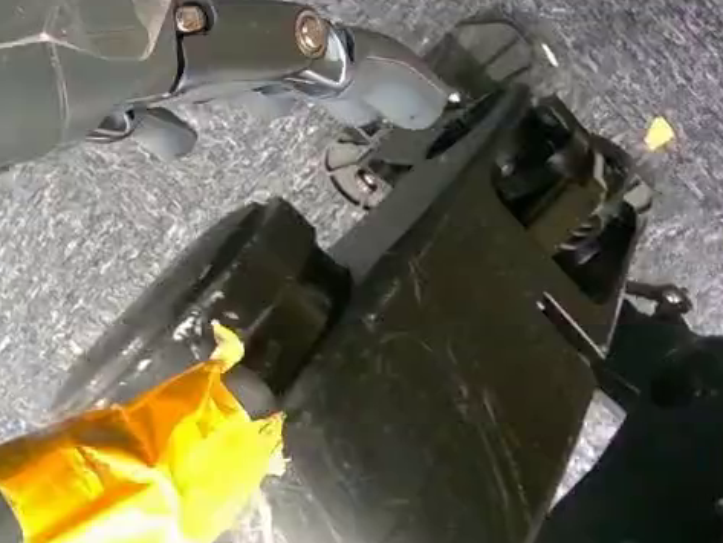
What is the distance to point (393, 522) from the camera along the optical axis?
0.19 m

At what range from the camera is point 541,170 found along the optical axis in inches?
10.75

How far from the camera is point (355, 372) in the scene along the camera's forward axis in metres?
0.19

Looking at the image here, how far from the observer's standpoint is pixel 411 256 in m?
0.22

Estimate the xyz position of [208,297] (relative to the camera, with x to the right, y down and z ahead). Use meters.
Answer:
(-0.042, 0.007, 0.176)

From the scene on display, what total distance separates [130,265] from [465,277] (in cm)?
68.8

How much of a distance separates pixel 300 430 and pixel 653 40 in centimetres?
57.0

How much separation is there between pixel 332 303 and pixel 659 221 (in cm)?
57.7

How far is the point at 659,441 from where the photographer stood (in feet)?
1.10

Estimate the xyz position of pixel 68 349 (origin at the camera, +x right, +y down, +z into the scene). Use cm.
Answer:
(-42.9, 11.4, 91.1)

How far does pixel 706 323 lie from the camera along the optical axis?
29.00 inches

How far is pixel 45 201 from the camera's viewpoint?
31.41 inches

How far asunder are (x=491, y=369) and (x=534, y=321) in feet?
0.10

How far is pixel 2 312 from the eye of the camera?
89.8 centimetres

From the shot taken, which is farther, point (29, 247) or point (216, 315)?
point (29, 247)

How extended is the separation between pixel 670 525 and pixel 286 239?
0.700ft

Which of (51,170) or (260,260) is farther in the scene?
(51,170)

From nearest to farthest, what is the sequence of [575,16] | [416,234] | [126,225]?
[416,234] < [575,16] < [126,225]

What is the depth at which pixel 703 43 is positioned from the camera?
2.000 ft

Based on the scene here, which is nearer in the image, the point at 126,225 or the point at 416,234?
the point at 416,234

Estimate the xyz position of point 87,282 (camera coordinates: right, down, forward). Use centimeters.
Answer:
(-37.1, 1.4, 84.8)

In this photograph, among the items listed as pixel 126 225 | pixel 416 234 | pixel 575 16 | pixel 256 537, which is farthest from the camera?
pixel 126 225

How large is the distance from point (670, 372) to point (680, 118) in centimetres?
35.7
